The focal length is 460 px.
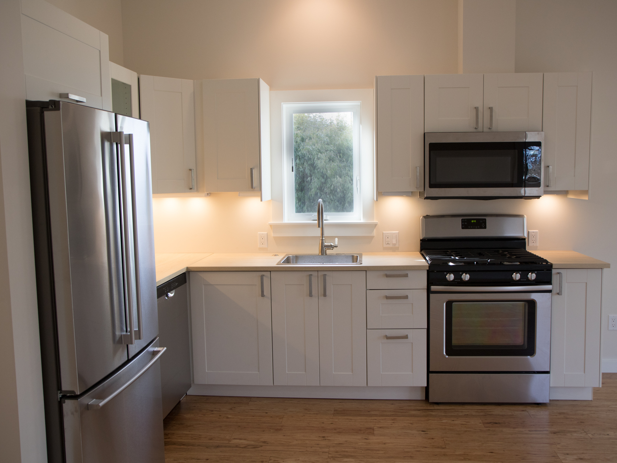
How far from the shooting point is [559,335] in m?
2.83

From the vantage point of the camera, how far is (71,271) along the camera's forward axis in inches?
63.7

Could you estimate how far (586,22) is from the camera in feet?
10.5

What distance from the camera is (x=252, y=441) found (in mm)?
2540

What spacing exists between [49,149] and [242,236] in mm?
1987

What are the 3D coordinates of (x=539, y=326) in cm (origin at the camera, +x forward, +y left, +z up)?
(279, -142, -58)

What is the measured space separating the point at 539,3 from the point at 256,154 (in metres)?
2.28

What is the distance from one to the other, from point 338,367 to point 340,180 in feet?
4.53

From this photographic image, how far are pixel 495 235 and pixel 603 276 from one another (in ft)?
2.83

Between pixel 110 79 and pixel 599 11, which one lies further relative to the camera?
pixel 599 11

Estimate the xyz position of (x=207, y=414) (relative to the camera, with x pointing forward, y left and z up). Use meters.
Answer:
(2.86, 0.63, -1.14)

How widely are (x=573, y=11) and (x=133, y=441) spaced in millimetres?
3790

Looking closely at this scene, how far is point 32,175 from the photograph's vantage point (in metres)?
1.59

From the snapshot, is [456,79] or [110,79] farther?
[456,79]

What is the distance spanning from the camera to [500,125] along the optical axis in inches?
118

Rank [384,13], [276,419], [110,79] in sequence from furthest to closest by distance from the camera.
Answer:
[384,13], [276,419], [110,79]

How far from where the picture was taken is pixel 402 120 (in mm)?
3041

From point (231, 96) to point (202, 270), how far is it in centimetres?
118

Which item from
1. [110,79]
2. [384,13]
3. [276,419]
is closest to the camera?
[110,79]

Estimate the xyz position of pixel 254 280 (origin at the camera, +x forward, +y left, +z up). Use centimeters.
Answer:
(295, 35, -32)

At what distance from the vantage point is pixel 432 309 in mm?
2842

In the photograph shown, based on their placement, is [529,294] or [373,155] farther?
[373,155]

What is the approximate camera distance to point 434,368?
287cm
